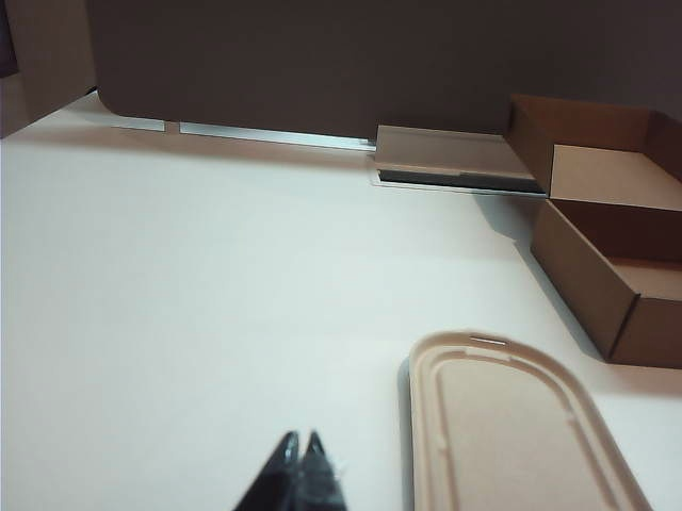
> Estimate the true distance between the point at 449,289 and the point at 610,470. Give it in m. Number only.
0.197
> Work out whether the point at 96,167 or the point at 449,289 is the more distant one.
point at 96,167
> Okay, the point at 610,470 versus the point at 162,249: which one's closer to the camera?
point at 610,470
> At what distance from the camera does the point at 28,458 appear, in m? Number only.
0.258
> Judging by depth only, is the point at 344,276 nearer to the viewer than the point at 505,145? Answer yes or no.
Yes
